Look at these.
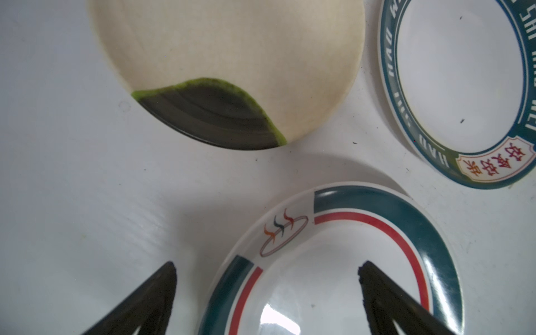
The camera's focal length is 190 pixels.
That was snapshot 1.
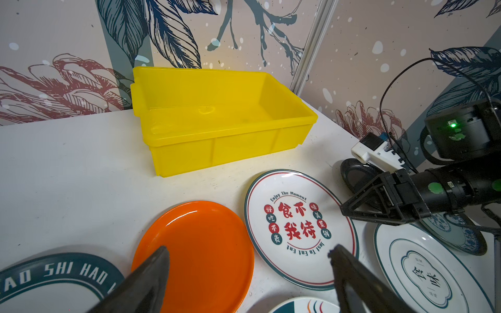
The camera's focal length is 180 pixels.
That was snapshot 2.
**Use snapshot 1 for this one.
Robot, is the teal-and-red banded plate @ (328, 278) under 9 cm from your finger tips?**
Yes

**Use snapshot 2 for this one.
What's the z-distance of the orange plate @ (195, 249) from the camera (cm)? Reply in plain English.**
24.7 cm, roughly.

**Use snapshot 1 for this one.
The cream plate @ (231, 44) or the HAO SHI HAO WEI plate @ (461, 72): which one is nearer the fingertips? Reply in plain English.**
It's the cream plate that's closer.

